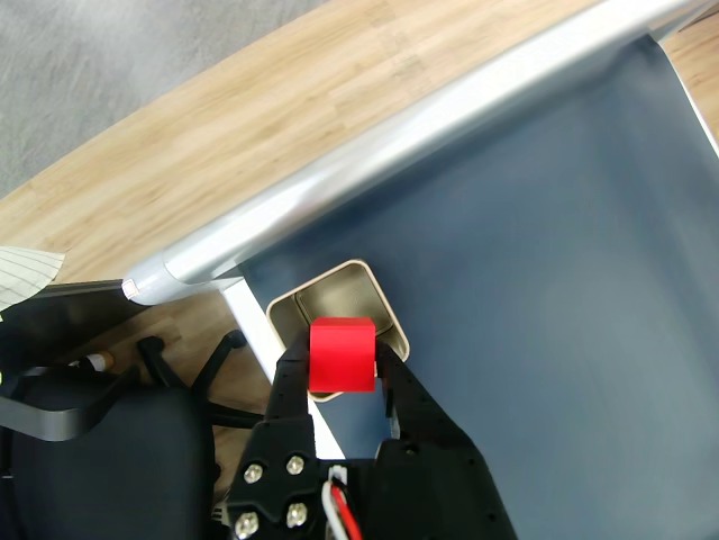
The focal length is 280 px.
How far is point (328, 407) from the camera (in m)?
0.23
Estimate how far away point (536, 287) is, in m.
0.23
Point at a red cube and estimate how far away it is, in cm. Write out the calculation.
Location: (340, 340)
Opposite edges: (310, 354), (374, 354)
Size in the image = 374 − 310 = 64 px
Real size ≈ 3.2 cm
Depth = focal length × real size / size in the image = 280 × 3.2 / 64 = 14.0 cm
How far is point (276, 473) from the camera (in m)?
0.08
